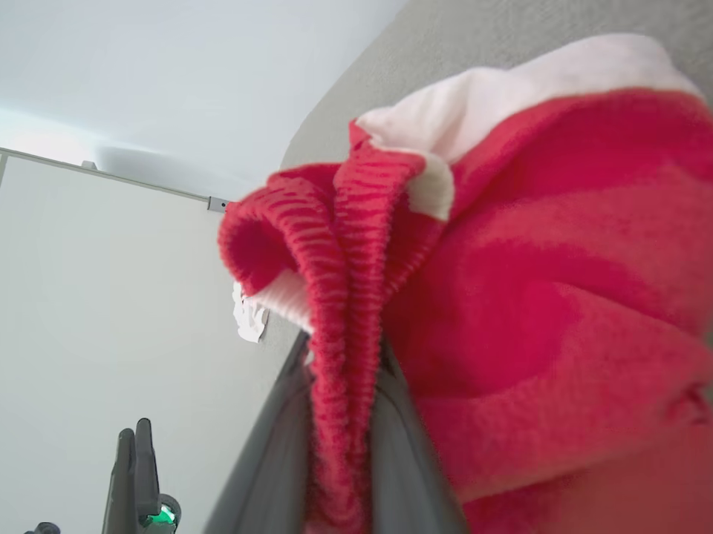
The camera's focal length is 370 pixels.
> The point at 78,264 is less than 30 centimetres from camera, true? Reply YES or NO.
NO
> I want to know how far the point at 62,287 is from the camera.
67.7 centimetres
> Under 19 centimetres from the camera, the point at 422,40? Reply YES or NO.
NO
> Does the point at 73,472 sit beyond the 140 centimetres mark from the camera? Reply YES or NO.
NO
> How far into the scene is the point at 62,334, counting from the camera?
67.2 centimetres
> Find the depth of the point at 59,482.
65.2 centimetres
